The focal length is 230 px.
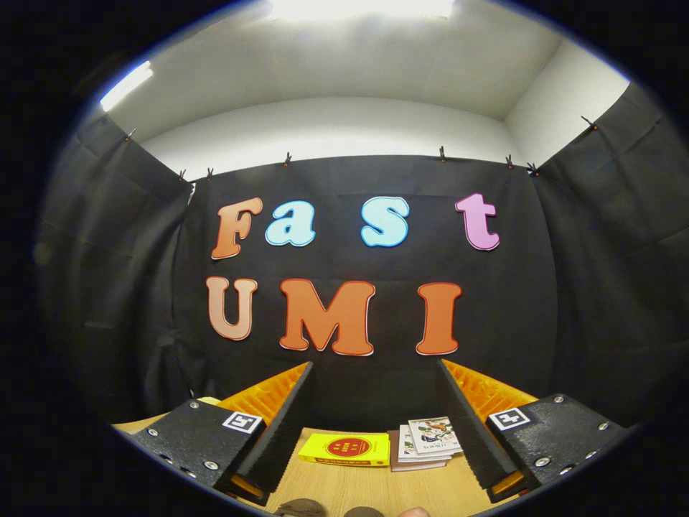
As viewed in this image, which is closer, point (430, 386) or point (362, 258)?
point (430, 386)

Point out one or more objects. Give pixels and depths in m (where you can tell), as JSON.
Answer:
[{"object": "yellow book", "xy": [344, 449]}, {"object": "black cloth wall", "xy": [375, 391], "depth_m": 0.704}, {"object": "wooden bench", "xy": [367, 489]}]

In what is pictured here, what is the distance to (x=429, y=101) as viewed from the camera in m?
1.889

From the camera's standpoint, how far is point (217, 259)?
3.469 feet

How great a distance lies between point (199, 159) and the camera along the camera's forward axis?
1.884 m

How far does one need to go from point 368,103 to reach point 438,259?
2179 millimetres

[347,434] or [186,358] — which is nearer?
[347,434]

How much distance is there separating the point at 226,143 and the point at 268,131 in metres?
0.463

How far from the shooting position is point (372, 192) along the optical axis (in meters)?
1.011

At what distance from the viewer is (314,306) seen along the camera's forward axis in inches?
34.20

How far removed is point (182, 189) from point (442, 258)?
61.70 inches

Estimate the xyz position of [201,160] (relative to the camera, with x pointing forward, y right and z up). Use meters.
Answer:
(1.877, -1.498, 1.144)

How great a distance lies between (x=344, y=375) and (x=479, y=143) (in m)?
2.347

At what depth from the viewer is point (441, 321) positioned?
0.765 meters

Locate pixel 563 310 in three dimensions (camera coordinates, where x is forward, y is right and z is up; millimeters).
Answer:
(658, 926, -250)

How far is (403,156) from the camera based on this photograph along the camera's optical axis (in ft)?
3.519

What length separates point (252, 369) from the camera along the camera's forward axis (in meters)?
0.842

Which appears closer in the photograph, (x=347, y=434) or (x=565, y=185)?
(x=347, y=434)
